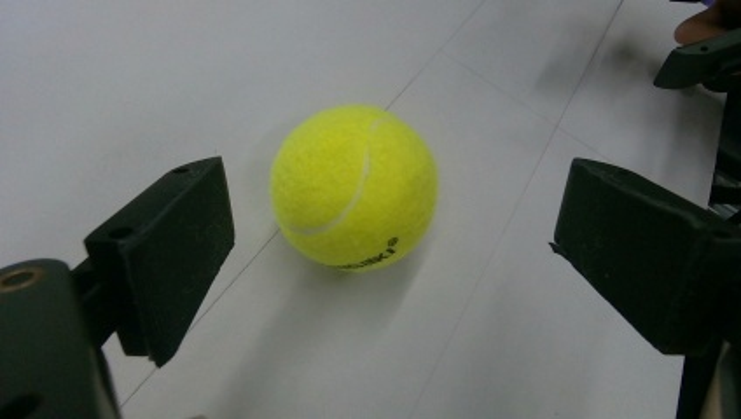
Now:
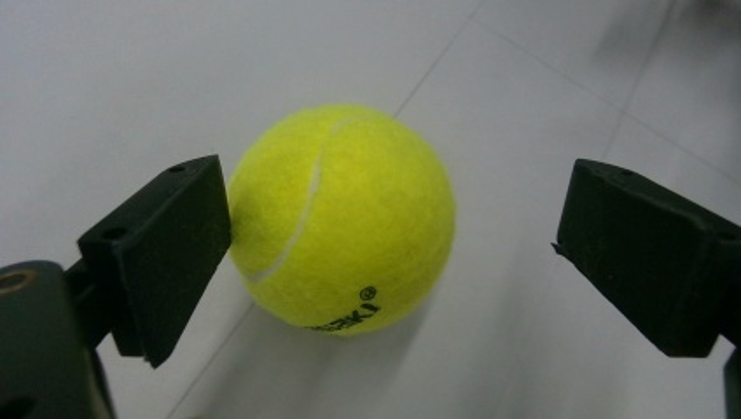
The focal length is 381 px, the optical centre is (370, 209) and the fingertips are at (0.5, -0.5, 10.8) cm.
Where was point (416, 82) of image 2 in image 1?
[395, 96]
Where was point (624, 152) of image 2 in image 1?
[556, 156]
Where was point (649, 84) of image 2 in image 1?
[577, 108]
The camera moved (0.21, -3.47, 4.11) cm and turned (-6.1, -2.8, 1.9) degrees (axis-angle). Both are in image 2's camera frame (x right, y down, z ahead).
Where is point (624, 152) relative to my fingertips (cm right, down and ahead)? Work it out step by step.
Match in image 1: (556, 156)
Lens distortion: small
Corrected for the turn = (556, 156) rotated by (6.1, 2.8, -1.9) degrees = (581, 105)
Disparity in y = 105 − 152 = -47 px
Pixels from centre = 105 − 209 = -104 px
Depth = (focal length × move down − pixels from centre × move ahead) ÷ disparity = (381 × (-3.47) − (-104) × 4.11) ÷ (-47) = (-1322.07 − (-427.44)) ÷ (-47) = -894.63 ÷ (-47) = 19.0 cm
Right of the camera ≈ 12.9 cm
Down from the camera ≈ -2.9 cm
From the fingertips = (right, down, depth) − fingertips = (12.9, -2.9, 19.0) − (0.5, -0.5, 10.8) = (12.4, -2.4, 8.2) cm
If I closed now, would that point be between the fingertips? no
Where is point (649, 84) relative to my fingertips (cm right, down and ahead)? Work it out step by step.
Match in image 1: (577, 108)
Lens distortion: small
Corrected for the turn = (577, 108) rotated by (6.1, 2.8, -1.9) degrees = (606, 52)
Disparity in x = 606 − 649 = -43 px
Pixels from centre = 606 − 370 = 236 px
Depth = (focal length × move right − pixels from centre × move ahead) ÷ disparity = (381 × 0.21 − 236 × 4.11) ÷ (-43) = (80.01 − 969.96) ÷ (-43) = -889.95 ÷ (-43) = 20.7 cm
Right of the camera ≈ 15.4 cm
Down from the camera ≈ -6.9 cm
From the fingertips = (right, down, depth) − fingertips = (15.4, -6.9, 20.7) − (0.5, -0.5, 10.8) = (14.9, -6.4, 9.9) cm
If I closed now, would that point be between the fingertips? no
